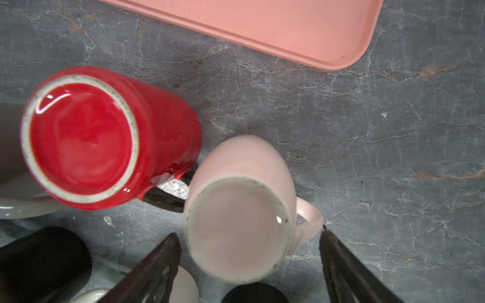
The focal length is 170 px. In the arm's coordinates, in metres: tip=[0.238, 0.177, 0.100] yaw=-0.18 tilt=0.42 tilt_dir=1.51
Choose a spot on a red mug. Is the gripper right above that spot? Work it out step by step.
Red mug: pixel (110, 133)
Spot straight below the gripper: (247, 243)
Gap right in the image ≈ -0.082 m
Gap up in the image ≈ 0.058 m
Image right, in the arm's axes = (cos(yaw), sin(yaw)) = (cos(-0.18), sin(-0.18)) = (0.984, -0.179)
Image up, in the arm's axes = (-sin(yaw), cos(yaw)) = (0.179, 0.984)
Move = gap right · image right + gap up · image up = -0.082 · (0.984, -0.179) + 0.058 · (0.179, 0.984) = (-0.070, 0.072) m
Target = tip + move = (0.238, 0.177) + (-0.070, 0.072) = (0.168, 0.249) m
Length of the move = √((-0.070)² + 0.072²) = 0.100 m
Lined up (within 0.02 m)? 0.100 ≥ 0.02, so no
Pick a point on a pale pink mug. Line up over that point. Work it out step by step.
Pale pink mug: pixel (238, 171)
Spot straight below the gripper: (247, 243)
Gap right in the image ≈ -0.003 m
Gap up in the image ≈ 0.040 m
Image right, in the arm's axes = (cos(yaw), sin(yaw)) = (cos(-0.18), sin(-0.18)) = (0.984, -0.179)
Image up, in the arm's axes = (-sin(yaw), cos(yaw)) = (0.179, 0.984)
Move = gap right · image right + gap up · image up = -0.003 · (0.984, -0.179) + 0.040 · (0.179, 0.984) = (0.004, 0.040) m
Target = tip + move = (0.238, 0.177) + (0.004, 0.040) = (0.242, 0.217) m
Length of the move = √(0.004² + 0.040²) = 0.040 m
Lined up before the move (within 0.02 m)? 0.040 ≥ 0.02, so no
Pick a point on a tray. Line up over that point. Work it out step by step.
Tray: pixel (315, 33)
Spot straight below the gripper: (247, 243)
Gap right in the image ≈ 0.063 m
Gap up in the image ≈ 0.150 m
Image right, in the arm's axes = (cos(yaw), sin(yaw)) = (cos(-0.18), sin(-0.18)) = (0.984, -0.179)
Image up, in the arm's axes = (-sin(yaw), cos(yaw)) = (0.179, 0.984)
Move = gap right · image right + gap up · image up = 0.063 · (0.984, -0.179) + 0.150 · (0.179, 0.984) = (0.089, 0.136) m
Target = tip + move = (0.238, 0.177) + (0.089, 0.136) = (0.327, 0.313) m
Length of the move = √(0.089² + 0.136²) = 0.163 m
Lined up before the move (within 0.02 m)? 0.163 ≥ 0.02, so no
